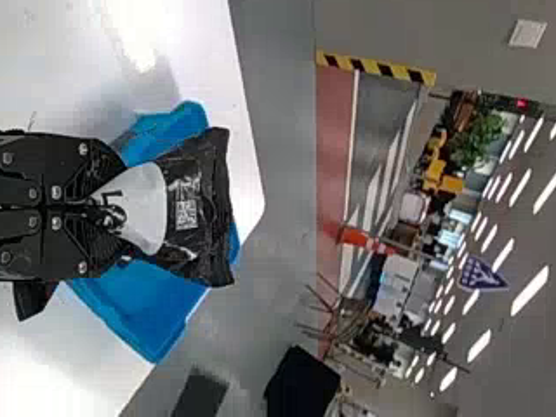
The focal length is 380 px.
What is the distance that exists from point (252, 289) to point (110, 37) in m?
2.930

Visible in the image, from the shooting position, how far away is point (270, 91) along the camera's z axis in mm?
2285

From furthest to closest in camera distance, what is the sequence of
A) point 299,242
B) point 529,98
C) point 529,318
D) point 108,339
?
point 529,318 > point 299,242 > point 529,98 > point 108,339

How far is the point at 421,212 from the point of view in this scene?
8.960 meters

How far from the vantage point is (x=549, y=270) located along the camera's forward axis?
5.302 meters

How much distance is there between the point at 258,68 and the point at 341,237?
11.221 feet

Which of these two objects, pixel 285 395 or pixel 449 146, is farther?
pixel 449 146

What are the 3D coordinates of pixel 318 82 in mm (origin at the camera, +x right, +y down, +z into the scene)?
(305, -964, 2900)

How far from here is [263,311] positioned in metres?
3.625

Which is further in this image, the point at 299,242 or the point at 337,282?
the point at 337,282

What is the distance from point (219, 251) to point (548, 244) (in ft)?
21.925

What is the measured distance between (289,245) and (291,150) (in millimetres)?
1073

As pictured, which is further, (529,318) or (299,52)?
(529,318)

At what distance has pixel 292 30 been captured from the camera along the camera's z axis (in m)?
2.264

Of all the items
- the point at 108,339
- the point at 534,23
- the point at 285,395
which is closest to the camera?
the point at 108,339

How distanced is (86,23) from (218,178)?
24.1 cm

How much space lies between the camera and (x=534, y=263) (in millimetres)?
5893

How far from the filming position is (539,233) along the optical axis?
241.27 inches

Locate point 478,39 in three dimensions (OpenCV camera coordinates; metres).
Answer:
(1.059, -0.901, 2.069)

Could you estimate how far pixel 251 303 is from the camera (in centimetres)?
323.0

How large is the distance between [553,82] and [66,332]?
96.98 inches

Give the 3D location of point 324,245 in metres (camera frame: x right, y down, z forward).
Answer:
(0.554, 0.460, 4.703)

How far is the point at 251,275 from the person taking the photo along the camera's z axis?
9.896ft
